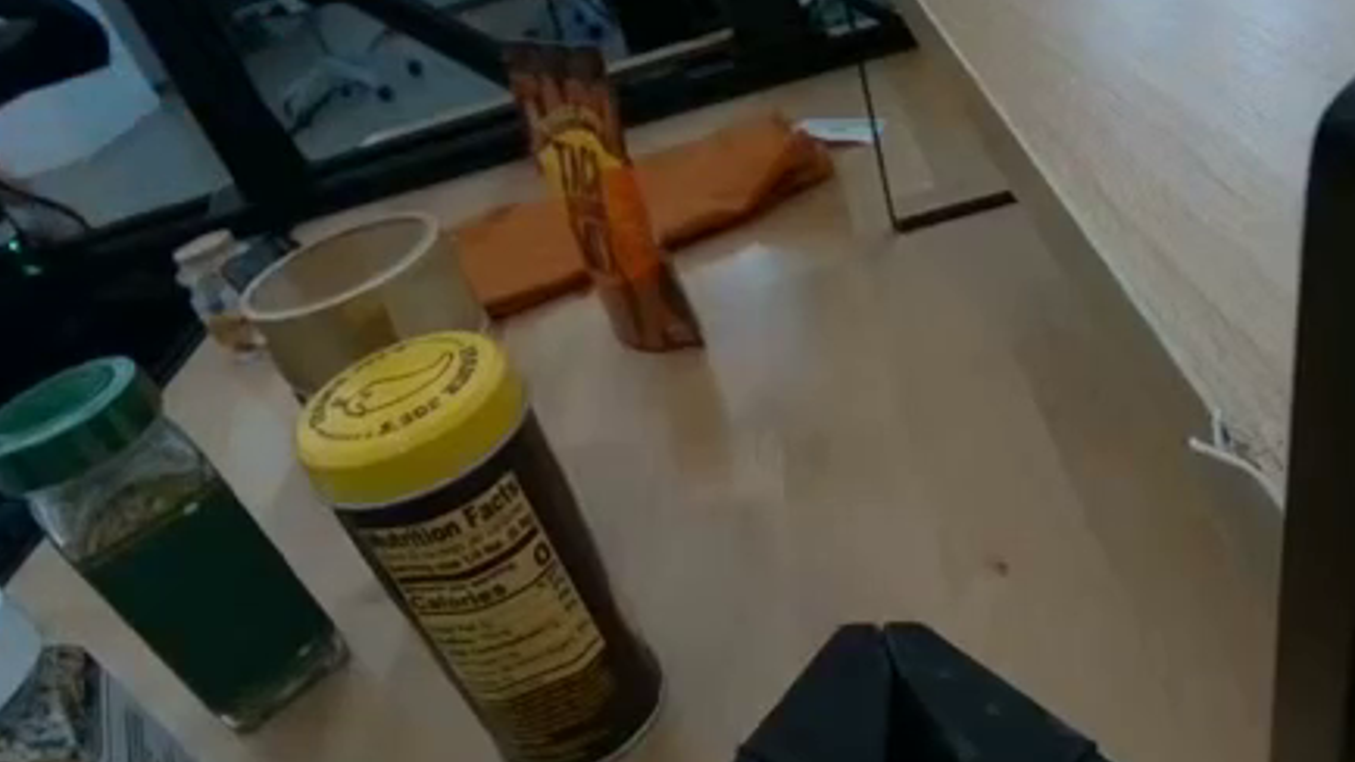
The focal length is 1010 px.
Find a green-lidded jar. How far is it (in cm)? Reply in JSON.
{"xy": [79, 448], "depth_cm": 25.2}
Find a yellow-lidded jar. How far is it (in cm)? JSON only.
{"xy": [426, 457], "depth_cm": 20.5}
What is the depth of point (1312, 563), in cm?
6.8
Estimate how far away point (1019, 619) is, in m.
0.267
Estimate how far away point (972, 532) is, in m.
0.297
